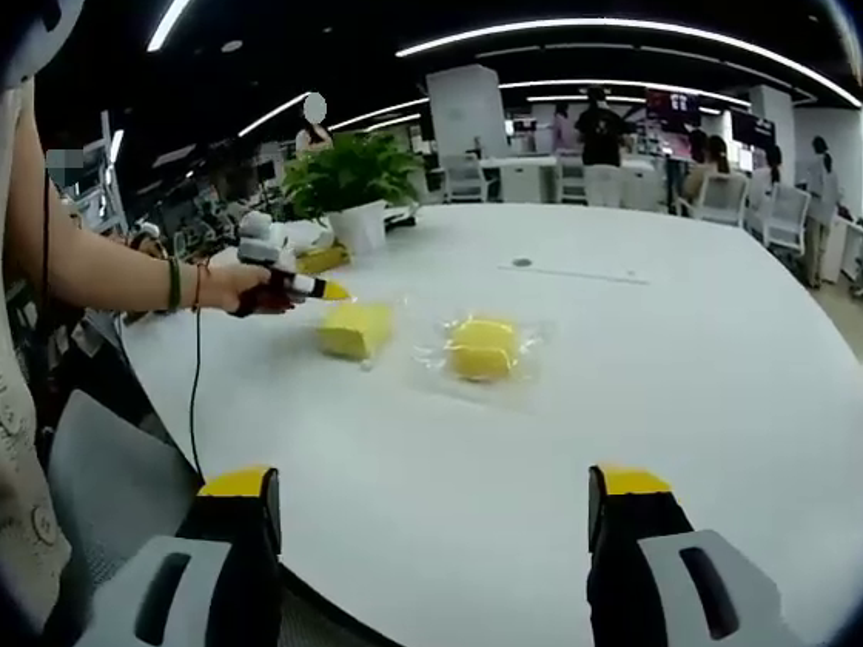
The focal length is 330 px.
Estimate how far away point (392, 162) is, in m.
0.754
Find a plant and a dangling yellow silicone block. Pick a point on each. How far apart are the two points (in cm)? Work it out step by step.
Plant: at (364, 168), depth ≈ 72.1 cm
Dangling yellow silicone block: at (355, 330), depth ≈ 40.6 cm
Gap in the image plane ≈ 40.3 cm
Depth gap = 72.1 - 40.6 = 31.5 cm
Total distance = √(gap in the image plane² + depth gap²) = √(40.3² + 31.5²) = 51.2 cm
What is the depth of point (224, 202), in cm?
459.7
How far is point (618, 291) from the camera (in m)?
0.464
